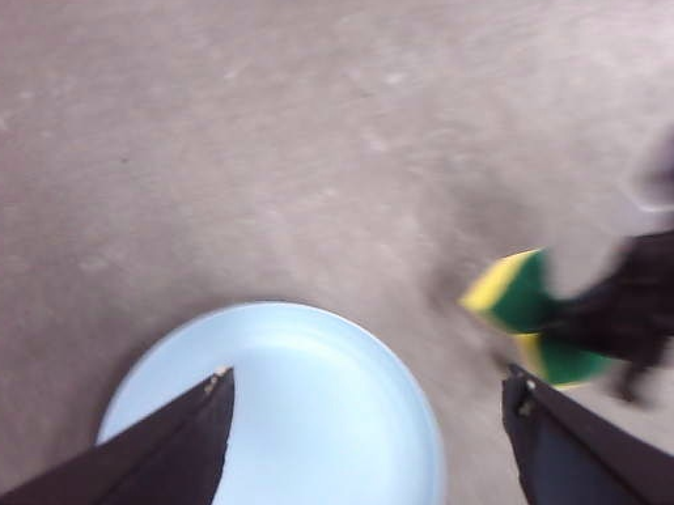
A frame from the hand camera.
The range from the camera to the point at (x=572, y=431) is 3.8 inches.
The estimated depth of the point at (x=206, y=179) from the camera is 18.4 inches.
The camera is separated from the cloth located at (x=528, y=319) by 16.5 inches.
